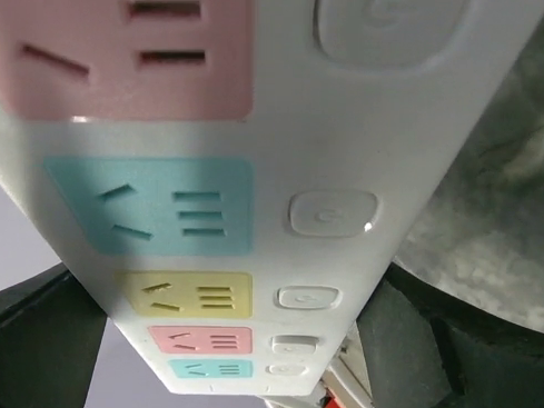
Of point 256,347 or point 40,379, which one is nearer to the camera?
point 40,379

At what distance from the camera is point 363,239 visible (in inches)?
3.34

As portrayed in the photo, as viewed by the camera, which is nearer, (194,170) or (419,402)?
(194,170)

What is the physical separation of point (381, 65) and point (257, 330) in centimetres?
9.0

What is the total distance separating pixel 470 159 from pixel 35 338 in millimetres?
107

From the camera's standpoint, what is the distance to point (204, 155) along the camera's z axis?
0.064m

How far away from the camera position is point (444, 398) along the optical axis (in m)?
0.080

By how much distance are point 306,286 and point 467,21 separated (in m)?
0.066

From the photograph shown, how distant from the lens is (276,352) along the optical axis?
0.140m

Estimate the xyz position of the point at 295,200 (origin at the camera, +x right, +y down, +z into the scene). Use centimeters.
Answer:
(0.4, -0.1, 7.4)

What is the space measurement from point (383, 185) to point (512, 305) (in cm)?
8.7

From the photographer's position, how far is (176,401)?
723 millimetres

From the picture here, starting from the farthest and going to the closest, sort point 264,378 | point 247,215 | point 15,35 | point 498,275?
point 264,378 → point 498,275 → point 247,215 → point 15,35

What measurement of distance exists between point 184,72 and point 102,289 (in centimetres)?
6.8

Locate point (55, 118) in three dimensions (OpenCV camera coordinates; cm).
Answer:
(-2.9, -1.2, 5.7)

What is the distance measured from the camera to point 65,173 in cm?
6.7

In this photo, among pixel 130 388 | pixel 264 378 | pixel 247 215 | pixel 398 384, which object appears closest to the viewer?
pixel 247 215

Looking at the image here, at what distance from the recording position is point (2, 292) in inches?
3.79

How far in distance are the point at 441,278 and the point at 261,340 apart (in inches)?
2.78

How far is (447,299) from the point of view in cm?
9.8

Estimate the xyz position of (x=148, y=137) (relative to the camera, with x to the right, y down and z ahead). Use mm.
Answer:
(-17, -9, 61)

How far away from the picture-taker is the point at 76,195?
0.071 metres

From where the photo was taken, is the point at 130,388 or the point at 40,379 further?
the point at 130,388
